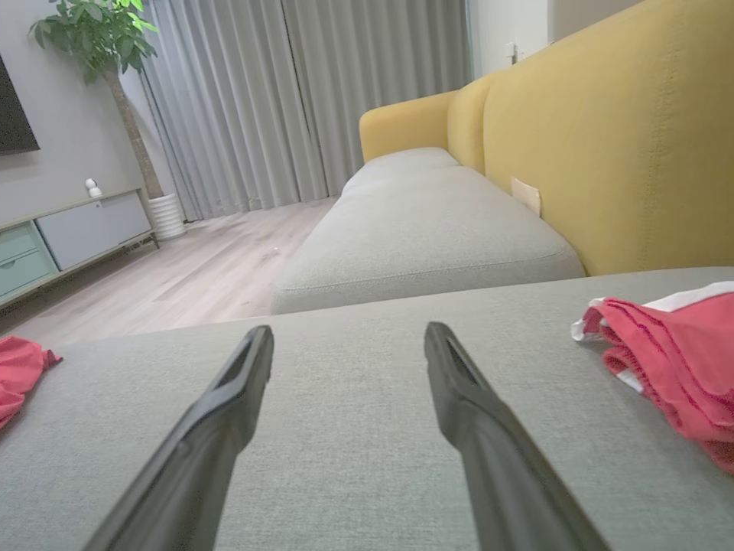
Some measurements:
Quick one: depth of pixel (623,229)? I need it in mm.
The camera is 571 mm from pixel (623,229).
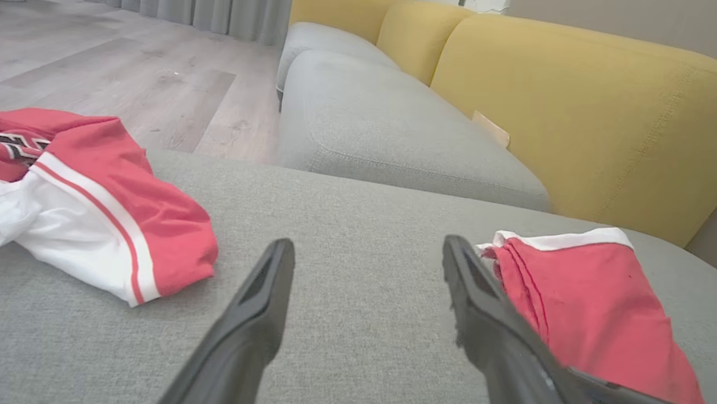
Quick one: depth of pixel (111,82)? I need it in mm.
The camera is 1658 mm from pixel (111,82).
